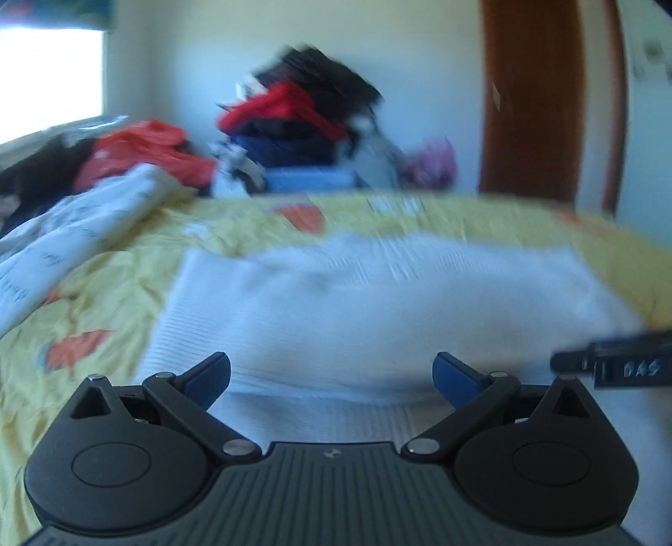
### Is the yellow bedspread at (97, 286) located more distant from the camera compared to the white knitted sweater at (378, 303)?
yep

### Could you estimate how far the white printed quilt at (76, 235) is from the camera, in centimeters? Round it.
Somewhere near 33 centimeters.

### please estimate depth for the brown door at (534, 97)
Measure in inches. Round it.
Looks like 65 inches.

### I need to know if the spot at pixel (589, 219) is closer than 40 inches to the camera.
yep

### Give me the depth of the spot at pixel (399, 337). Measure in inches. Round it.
Somewhere near 9 inches.

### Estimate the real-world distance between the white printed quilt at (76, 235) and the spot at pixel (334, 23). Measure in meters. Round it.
Around 2.20 meters.

